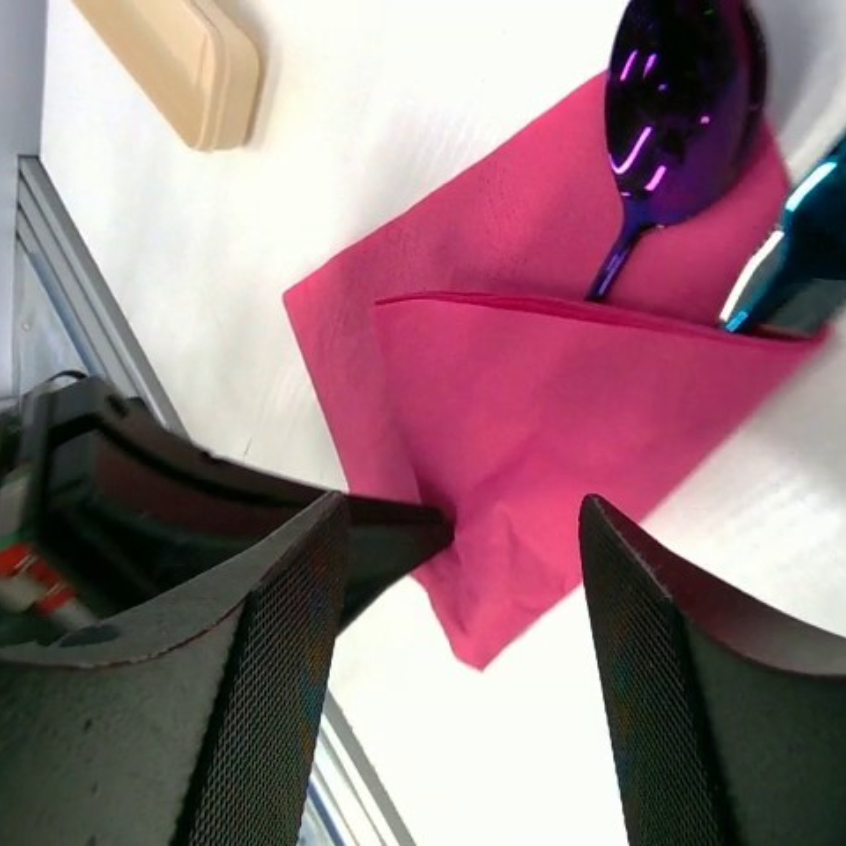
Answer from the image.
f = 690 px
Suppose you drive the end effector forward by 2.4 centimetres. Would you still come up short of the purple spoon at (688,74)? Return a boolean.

True

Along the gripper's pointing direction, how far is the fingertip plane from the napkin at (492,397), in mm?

Still 58 millimetres.

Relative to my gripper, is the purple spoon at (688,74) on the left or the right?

It's right for the purple spoon at (688,74).

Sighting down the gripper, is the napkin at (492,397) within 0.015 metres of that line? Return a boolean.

False

